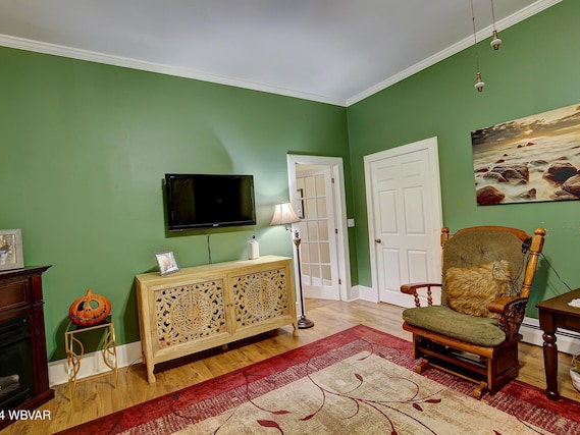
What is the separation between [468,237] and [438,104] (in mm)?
1596

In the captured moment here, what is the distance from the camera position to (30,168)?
2.61 metres

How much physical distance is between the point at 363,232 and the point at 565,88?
102 inches

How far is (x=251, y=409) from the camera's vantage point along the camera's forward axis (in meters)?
2.06

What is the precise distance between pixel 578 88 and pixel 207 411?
3654 mm

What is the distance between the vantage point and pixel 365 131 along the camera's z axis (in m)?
4.29

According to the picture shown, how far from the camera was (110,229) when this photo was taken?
291cm

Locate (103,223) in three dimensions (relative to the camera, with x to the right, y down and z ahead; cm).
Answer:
(-172, 6, 288)

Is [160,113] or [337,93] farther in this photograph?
[337,93]

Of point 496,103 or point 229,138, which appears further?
point 229,138

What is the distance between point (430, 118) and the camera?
136 inches

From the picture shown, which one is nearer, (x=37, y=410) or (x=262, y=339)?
(x=37, y=410)

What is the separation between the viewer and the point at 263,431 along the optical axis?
1837mm

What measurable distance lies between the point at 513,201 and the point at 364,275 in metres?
2.15

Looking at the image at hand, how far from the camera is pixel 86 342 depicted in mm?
2757

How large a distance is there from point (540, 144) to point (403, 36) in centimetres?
154

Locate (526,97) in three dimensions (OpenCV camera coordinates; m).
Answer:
(2.06, -1.05, 2.68)

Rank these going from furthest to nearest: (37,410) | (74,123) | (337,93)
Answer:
(337,93) > (74,123) > (37,410)

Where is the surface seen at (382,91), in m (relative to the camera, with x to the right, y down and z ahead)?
(1.20, -1.63, 4.00)

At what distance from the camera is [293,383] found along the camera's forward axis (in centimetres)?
234

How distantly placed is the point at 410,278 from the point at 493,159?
1.64 metres

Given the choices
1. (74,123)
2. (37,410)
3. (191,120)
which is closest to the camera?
(37,410)

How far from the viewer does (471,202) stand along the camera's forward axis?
3157mm
